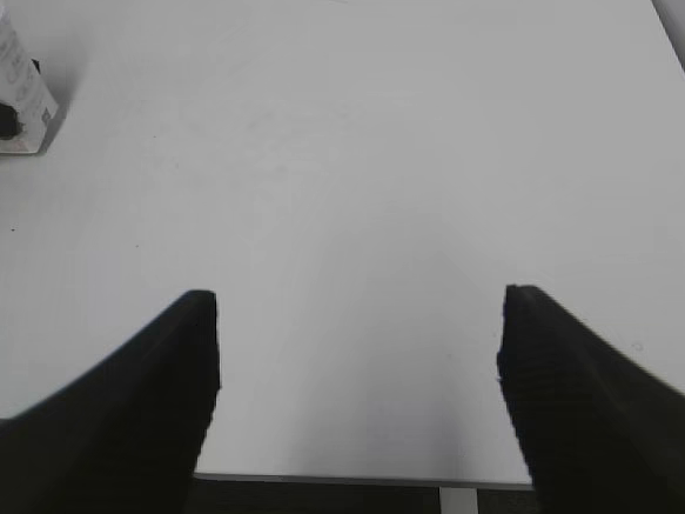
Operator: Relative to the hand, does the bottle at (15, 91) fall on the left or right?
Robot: left
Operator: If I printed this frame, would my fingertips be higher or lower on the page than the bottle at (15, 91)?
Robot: lower
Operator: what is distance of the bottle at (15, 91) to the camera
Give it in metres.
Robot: 0.40
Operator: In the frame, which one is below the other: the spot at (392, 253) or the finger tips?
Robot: the finger tips
